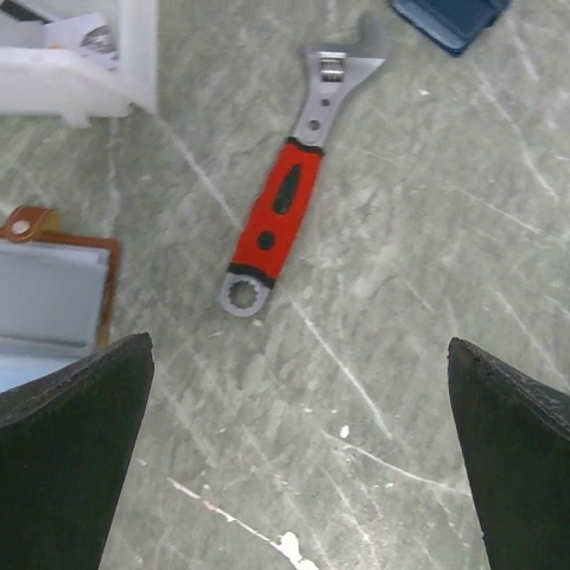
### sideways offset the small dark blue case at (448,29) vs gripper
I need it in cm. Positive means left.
-10.4

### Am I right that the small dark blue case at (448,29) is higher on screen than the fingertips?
yes

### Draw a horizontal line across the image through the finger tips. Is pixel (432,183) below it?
no

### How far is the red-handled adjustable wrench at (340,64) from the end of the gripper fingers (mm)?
302

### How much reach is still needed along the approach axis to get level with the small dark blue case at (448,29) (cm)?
33.0

